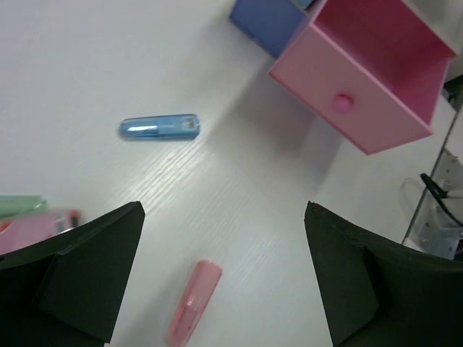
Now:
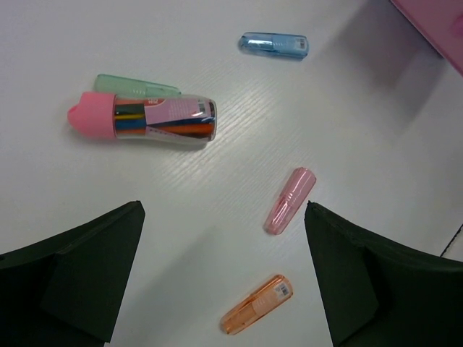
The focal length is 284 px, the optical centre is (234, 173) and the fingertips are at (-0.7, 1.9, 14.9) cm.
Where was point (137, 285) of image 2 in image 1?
out of view
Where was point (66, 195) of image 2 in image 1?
out of view
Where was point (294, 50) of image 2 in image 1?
[182, 132]
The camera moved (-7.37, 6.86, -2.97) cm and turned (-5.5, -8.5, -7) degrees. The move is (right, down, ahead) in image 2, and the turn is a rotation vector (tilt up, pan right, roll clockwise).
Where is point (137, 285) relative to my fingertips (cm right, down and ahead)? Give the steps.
Match in image 1: out of view, so can't triangulate
Depth ≈ 27.9 cm
Right of the camera = (x − centre x) × depth ÷ focal length = (137 − 234) × 27.9 ÷ 284 = -9.5 cm
Down from the camera = (y − centre y) × depth ÷ focal length = (285 − 173) × 27.9 ÷ 284 = 11.0 cm
From the fingertips = (right, down, depth) − fingertips = (-9.5, 11.0, 27.9) − (-0.7, 1.9, 14.9) = (-8.8, 9.1, 13.0) cm
Would the fingertips close on that exact spot? no
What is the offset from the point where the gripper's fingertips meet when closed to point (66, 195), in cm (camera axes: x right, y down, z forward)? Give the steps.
Match in image 1: out of view, so can't triangulate
Depth ≈ 26.9 cm
Right of the camera = (x − centre x) × depth ÷ focal length = (66 − 234) × 26.9 ÷ 284 = -15.9 cm
Down from the camera = (y − centre y) × depth ÷ focal length = (195 − 173) × 26.9 ÷ 284 = 2.1 cm
From the fingertips = (right, down, depth) − fingertips = (-15.9, 2.1, 26.9) − (-0.7, 1.9, 14.9) = (-15.2, 0.2, 12.0) cm
Would the fingertips close on that exact spot? no
